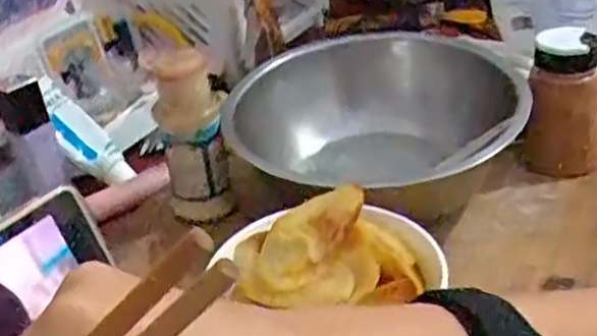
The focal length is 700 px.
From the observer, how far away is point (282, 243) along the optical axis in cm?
35.8

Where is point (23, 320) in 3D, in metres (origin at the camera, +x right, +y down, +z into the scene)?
(-0.165, 0.091, 0.422)

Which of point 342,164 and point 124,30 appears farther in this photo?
point 124,30

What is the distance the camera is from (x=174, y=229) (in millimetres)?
531

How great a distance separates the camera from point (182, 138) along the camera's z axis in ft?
1.641

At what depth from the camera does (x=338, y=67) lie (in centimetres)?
58.1

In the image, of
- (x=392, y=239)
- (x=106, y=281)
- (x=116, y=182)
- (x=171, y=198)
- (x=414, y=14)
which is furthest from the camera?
(x=414, y=14)

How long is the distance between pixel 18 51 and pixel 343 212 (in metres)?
0.470

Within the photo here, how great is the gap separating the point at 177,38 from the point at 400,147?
348 millimetres

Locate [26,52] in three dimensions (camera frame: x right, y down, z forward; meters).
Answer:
(-0.271, -0.116, 0.699)

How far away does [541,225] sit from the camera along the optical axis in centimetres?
49.3

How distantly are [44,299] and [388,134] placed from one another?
29.9 cm

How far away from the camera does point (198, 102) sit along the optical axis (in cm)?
49.4

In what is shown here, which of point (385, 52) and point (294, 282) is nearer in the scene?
point (294, 282)

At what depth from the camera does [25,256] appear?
0.426m

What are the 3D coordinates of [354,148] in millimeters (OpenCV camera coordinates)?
(46, -17, 588)

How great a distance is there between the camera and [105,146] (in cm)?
64.2

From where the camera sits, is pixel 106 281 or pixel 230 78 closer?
pixel 106 281

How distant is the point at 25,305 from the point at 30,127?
22.2cm

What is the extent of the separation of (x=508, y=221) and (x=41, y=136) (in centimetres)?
38.8

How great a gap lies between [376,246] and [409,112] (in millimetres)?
244

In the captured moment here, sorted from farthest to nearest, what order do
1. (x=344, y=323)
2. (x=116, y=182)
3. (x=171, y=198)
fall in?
(x=116, y=182), (x=171, y=198), (x=344, y=323)

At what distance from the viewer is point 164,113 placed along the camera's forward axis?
1.633 ft
